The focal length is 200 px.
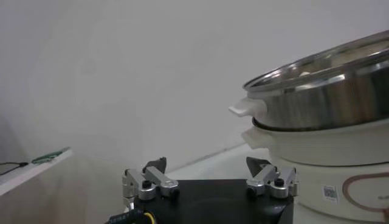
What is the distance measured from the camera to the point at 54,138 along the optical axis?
2.226ft

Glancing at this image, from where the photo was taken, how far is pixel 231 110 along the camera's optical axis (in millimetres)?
354

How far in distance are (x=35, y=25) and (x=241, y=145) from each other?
76.1 centimetres

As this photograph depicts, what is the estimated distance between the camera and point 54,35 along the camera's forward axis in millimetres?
625

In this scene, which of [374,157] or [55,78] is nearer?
[374,157]

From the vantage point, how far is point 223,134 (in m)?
0.696

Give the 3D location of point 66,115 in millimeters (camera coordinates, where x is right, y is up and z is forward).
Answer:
(-429, 0, 667)

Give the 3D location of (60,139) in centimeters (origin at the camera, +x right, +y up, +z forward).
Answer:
(-45.8, -8.3, 68.0)

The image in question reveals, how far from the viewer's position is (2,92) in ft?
2.134

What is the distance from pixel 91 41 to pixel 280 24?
0.609 m

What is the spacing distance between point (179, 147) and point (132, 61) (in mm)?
323

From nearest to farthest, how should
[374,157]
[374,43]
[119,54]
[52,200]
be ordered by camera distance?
[374,157]
[374,43]
[119,54]
[52,200]

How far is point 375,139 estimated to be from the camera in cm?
23.2

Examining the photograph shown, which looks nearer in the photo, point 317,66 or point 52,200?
point 317,66

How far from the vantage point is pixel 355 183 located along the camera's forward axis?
0.252m

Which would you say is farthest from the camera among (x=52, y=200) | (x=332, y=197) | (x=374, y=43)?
(x=52, y=200)

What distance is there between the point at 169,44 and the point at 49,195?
0.679m

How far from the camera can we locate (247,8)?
0.632m

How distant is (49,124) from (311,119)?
30.07 inches

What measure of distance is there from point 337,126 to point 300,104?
0.049 meters

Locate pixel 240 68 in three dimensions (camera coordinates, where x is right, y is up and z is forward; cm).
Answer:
(15.4, 15.5, 66.3)

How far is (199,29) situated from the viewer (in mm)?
638

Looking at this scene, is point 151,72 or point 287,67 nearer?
point 287,67
